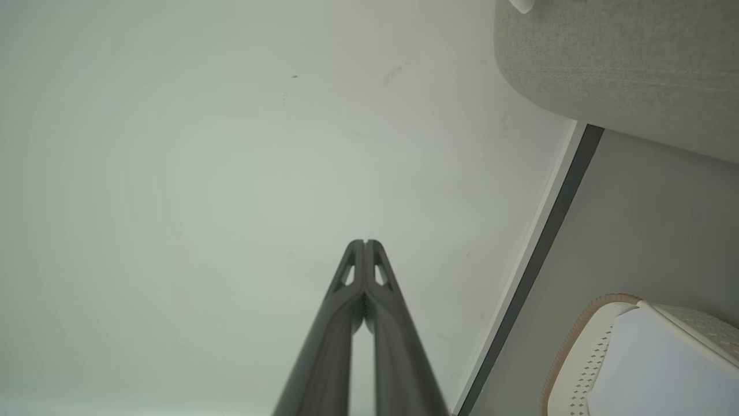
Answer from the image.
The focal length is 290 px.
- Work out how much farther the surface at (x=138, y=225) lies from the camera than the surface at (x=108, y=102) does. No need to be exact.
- 115 mm
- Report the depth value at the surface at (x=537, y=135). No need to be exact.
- 538 mm
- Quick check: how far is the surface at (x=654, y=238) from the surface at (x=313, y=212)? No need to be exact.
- 608 mm
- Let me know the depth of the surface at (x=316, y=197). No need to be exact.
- 577 mm
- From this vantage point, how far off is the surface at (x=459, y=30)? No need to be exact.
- 449 mm
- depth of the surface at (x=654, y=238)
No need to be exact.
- 435 mm
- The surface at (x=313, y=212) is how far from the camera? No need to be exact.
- 592 mm
